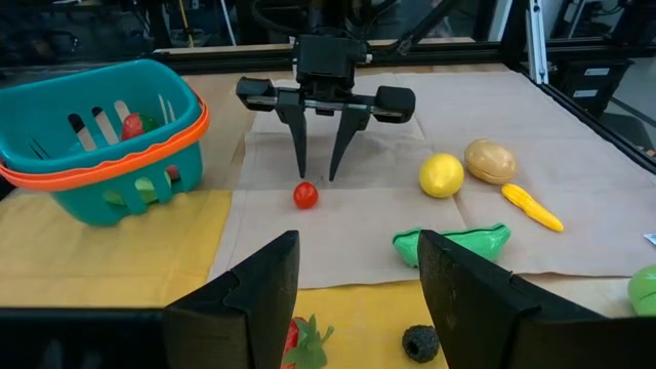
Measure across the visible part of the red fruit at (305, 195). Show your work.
True size ≈ 2.6 cm
Opposite edges: (305, 181), (305, 208)
Apparent size = 208 − 181 = 27 px
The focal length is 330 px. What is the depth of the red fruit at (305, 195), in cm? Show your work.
Depth = focal length × true size / apparent size = 330 × 2.6 / 27 = 31.8 cm
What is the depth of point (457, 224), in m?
0.306
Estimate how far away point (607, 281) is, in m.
0.256
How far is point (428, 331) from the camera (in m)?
0.216
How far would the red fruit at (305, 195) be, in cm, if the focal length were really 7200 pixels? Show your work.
Depth = focal length × true size / apparent size = 7200 × 2.6 / 27 = 693.3 cm
